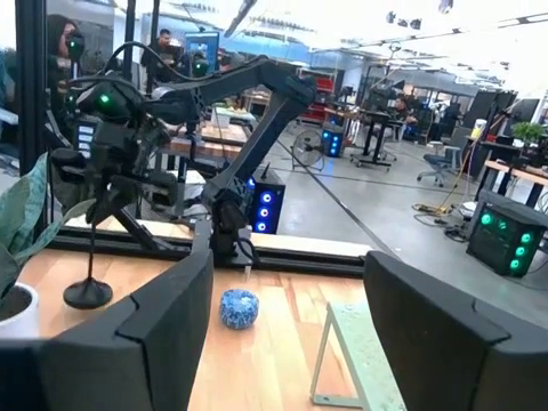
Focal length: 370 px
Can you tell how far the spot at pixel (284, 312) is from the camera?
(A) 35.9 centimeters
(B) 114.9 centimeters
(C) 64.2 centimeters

C

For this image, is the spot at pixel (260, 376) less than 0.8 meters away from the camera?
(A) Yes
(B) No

A

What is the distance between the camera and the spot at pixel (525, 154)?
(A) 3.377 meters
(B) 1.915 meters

A

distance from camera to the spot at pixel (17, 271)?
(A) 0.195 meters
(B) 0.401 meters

B

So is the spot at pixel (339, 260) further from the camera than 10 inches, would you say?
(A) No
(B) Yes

B

